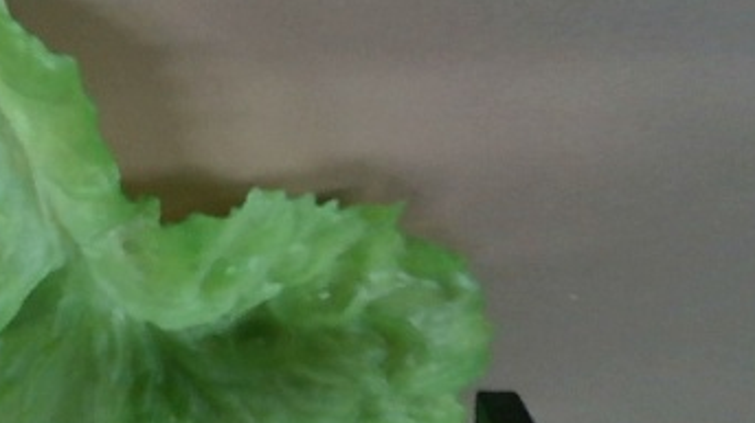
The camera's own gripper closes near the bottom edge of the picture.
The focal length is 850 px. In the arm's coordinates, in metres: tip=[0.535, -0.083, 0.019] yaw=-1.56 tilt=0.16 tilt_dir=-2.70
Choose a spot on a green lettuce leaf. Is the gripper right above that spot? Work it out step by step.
Green lettuce leaf: pixel (207, 386)
Where the gripper would land: (231, 355)
Gap right in the image ≈ -0.005 m
Gap up in the image ≈ -0.007 m
Image right, in the arm's axes = (cos(yaw), sin(yaw)) = (cos(-1.56), sin(-1.56)) = (0.011, -1.000)
Image up, in the arm's axes = (-sin(yaw), cos(yaw)) = (1.000, 0.011)
Move = gap right × image right + gap up × image up = -0.005 × (0.011, -1.000) + (-0.007) × (1.000, 0.011) = (-0.007, 0.005) m
Target = tip + move = (0.535, -0.083) + (-0.007, 0.005) = (0.528, -0.078) m
Length of the move = √((-0.007)² + 0.005²) = 0.009 m
Lined up (within 0.02 m)? 0.009 < 0.02, so yes
